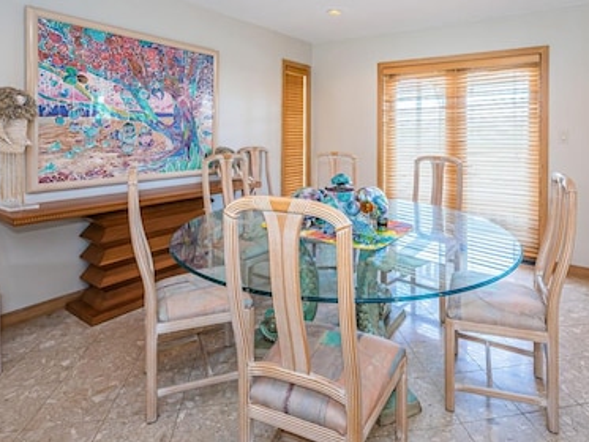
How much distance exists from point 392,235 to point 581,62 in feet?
8.76

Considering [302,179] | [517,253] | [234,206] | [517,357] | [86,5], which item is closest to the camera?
[234,206]

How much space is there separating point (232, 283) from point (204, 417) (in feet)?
3.35

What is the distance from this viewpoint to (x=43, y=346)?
8.91 ft

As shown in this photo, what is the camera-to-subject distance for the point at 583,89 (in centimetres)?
317

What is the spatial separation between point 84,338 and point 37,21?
2044 millimetres

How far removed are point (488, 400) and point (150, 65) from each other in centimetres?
328

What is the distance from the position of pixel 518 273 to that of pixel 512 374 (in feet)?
5.84

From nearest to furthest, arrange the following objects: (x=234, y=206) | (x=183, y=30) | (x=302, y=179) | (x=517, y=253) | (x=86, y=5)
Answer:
1. (x=234, y=206)
2. (x=517, y=253)
3. (x=86, y=5)
4. (x=183, y=30)
5. (x=302, y=179)

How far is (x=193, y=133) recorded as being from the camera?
3.71 m

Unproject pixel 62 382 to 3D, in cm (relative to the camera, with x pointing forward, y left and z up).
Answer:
(234, 117, -81)

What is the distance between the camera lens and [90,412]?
2.10m

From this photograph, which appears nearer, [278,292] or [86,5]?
[278,292]

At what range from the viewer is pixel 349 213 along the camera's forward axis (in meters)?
2.11

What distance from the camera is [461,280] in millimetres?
1563

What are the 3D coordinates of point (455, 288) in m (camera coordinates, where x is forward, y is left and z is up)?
(1.49, -0.61, -0.25)

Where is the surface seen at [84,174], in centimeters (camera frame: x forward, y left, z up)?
(309, 148, 36)

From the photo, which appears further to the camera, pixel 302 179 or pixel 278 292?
pixel 302 179

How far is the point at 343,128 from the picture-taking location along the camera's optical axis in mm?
4705

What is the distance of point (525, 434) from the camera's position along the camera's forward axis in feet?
5.73

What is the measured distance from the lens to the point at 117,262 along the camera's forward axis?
10.2ft

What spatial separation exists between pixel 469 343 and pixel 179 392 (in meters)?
1.69

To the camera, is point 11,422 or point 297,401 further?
point 11,422
